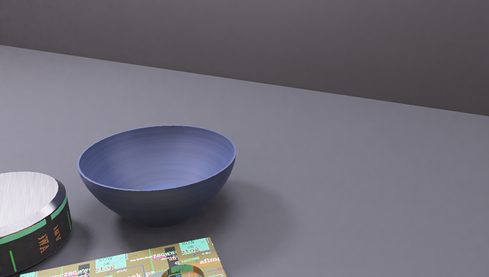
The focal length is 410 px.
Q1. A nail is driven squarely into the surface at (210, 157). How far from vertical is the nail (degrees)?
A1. 59 degrees

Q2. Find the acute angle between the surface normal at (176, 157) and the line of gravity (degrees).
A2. 55 degrees

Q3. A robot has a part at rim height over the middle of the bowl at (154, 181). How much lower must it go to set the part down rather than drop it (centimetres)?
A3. 4.2 centimeters

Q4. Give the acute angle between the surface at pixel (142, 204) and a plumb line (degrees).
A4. 21 degrees

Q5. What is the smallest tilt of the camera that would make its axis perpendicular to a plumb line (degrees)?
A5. 23 degrees

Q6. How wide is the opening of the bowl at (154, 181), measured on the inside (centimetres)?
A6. 11.1 centimeters

